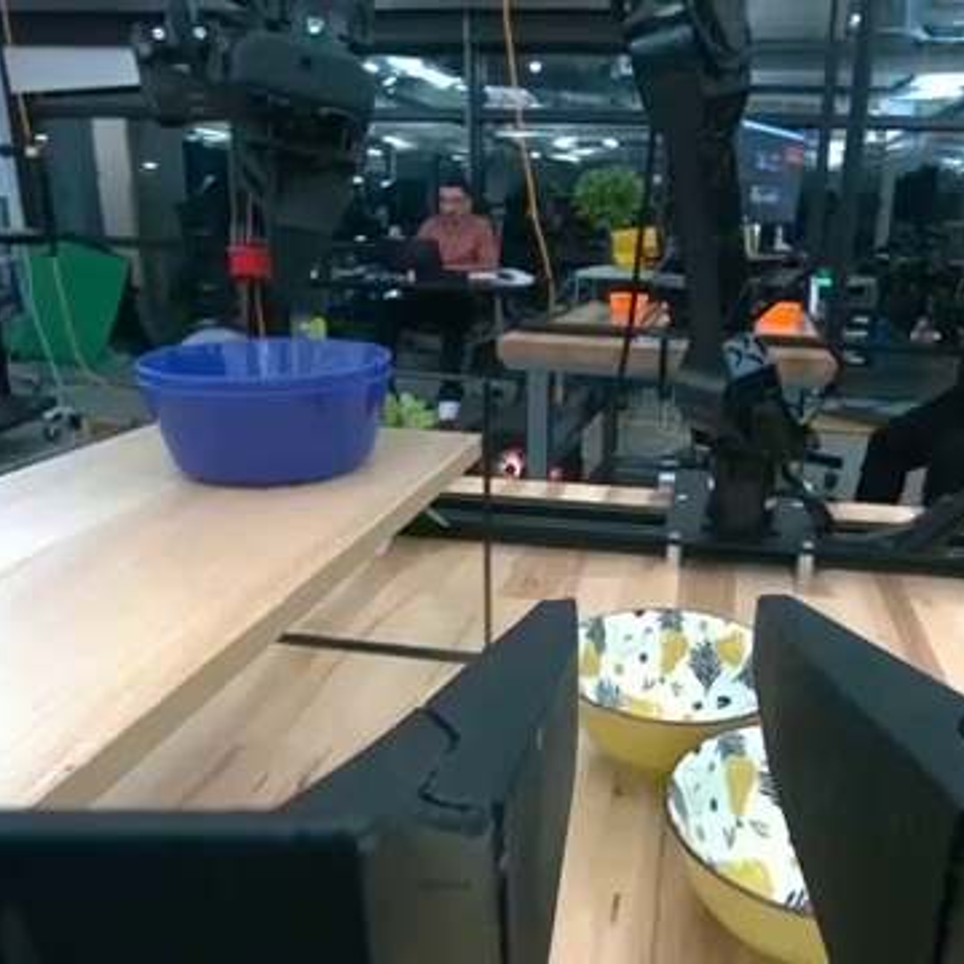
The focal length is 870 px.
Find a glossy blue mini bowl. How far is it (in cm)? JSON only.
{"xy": [263, 424], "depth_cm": 38.3}
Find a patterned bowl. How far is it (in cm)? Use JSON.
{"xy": [662, 657], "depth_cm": 49.7}
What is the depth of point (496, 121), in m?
3.875
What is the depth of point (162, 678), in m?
0.233
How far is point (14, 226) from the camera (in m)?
3.650
